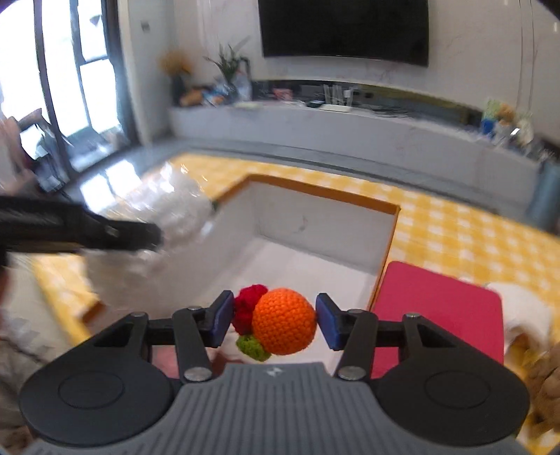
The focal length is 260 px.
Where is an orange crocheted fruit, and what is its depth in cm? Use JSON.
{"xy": [284, 324], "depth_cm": 10.8}
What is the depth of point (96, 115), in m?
2.075
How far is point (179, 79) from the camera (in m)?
2.011
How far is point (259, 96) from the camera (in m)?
1.936
